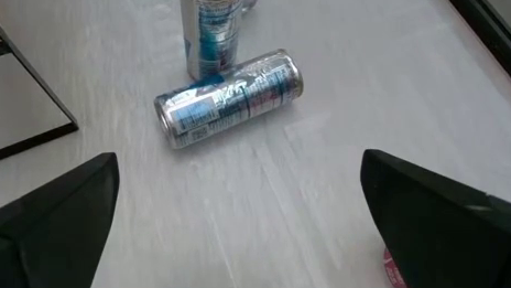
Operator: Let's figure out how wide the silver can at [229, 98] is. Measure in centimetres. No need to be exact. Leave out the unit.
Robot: 5
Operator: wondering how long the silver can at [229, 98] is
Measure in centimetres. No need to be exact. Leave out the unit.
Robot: 14
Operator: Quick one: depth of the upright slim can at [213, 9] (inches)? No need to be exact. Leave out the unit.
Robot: 11
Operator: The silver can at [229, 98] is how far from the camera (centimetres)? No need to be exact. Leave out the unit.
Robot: 32
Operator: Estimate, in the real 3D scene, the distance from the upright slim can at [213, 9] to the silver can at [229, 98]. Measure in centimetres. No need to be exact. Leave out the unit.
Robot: 8
